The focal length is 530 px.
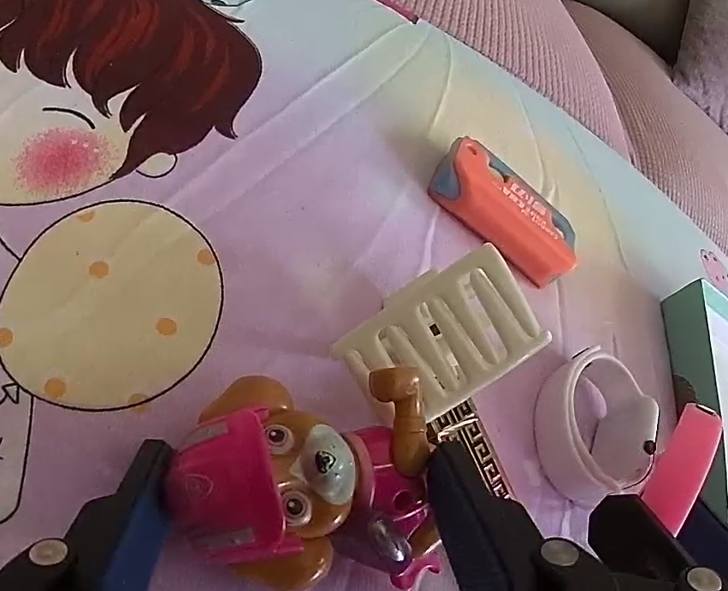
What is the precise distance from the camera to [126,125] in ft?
0.49

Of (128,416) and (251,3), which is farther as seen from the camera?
(251,3)

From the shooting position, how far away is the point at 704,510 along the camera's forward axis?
0.473 feet

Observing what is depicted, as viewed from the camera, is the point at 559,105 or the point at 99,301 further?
the point at 559,105

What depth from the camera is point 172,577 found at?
104 mm

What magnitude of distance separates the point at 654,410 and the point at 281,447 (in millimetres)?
155

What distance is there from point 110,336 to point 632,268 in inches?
10.66

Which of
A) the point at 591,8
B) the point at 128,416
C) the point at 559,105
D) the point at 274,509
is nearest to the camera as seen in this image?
the point at 274,509

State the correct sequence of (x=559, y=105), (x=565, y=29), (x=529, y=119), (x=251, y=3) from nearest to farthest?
(x=251, y=3), (x=529, y=119), (x=559, y=105), (x=565, y=29)

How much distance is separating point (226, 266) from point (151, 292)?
0.02 m

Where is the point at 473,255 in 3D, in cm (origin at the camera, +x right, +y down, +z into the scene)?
(2.7, -1.0, 12.9)

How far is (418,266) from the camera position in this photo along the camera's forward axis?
18.8 cm

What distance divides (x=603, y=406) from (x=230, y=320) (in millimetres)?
164

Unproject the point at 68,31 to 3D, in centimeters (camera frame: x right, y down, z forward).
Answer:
(-10.6, -10.0, 15.4)

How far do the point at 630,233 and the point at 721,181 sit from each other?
380mm

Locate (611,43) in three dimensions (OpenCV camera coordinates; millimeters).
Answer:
(381, -377, 663)

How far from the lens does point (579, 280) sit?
9.53 inches

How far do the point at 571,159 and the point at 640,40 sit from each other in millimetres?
694

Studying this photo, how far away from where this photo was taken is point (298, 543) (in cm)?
9.8

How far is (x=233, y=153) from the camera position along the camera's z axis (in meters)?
0.17

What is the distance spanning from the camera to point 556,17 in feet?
1.67

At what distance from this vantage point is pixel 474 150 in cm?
21.3

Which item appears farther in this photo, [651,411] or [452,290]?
[651,411]
